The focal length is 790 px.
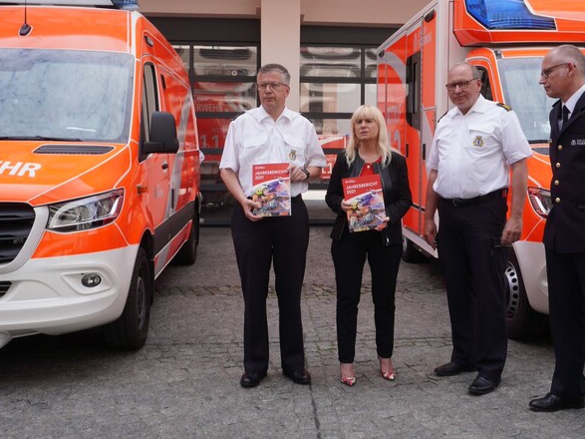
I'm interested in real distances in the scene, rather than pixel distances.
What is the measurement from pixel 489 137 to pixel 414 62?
3.28 m

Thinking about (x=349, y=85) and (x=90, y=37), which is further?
(x=349, y=85)

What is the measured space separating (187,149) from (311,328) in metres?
2.90

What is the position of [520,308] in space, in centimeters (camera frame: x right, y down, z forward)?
(159, 62, 548)

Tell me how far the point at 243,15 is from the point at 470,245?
9.14 m

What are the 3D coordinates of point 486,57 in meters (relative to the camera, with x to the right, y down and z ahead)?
(1.54, -1.29, 6.21)

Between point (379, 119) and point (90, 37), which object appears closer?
point (379, 119)

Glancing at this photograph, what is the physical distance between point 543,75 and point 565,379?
1.64 metres

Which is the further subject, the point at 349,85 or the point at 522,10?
the point at 349,85

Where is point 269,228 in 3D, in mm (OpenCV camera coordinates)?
(-133, 55, 4675)

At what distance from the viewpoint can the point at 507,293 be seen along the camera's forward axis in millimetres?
5655

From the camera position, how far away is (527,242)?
5263mm

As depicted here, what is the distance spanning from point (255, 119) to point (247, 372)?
59.7 inches

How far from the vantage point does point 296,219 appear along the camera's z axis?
15.3ft

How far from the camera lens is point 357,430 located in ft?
13.3

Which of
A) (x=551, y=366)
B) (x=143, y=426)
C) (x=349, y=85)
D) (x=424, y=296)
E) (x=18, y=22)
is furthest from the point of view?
(x=349, y=85)

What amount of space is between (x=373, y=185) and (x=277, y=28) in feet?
27.7

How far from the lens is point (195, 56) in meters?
13.1

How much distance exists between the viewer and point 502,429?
159 inches

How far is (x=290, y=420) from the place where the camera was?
4216mm

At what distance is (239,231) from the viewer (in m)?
4.68

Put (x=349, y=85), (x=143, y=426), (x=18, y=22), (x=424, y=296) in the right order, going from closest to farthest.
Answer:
(x=143, y=426)
(x=18, y=22)
(x=424, y=296)
(x=349, y=85)

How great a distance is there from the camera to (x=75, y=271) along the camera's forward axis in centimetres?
468
